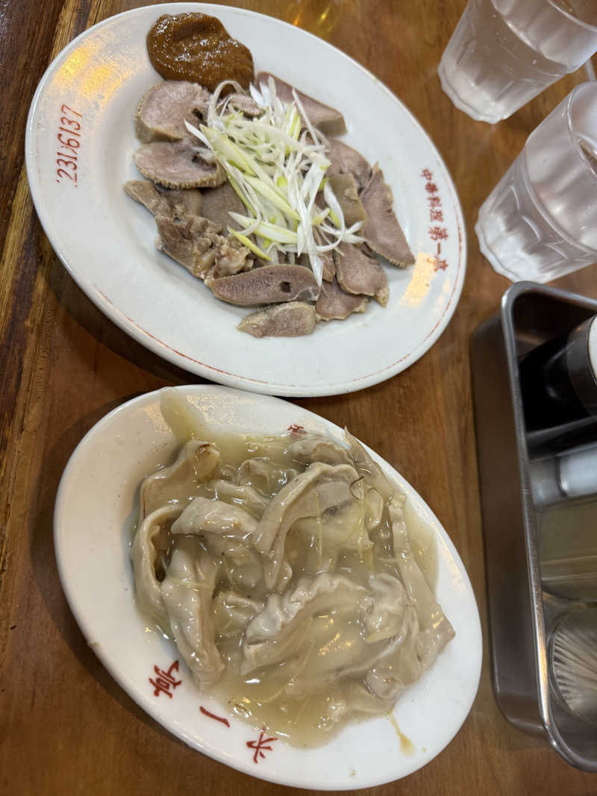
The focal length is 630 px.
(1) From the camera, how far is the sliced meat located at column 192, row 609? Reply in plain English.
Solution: Around 0.266 m.
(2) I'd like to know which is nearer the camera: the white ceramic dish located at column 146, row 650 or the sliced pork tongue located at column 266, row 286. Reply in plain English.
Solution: The white ceramic dish is in front.
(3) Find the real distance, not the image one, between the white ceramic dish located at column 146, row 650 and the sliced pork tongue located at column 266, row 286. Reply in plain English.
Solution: Roughly 0.215 m in a straight line.
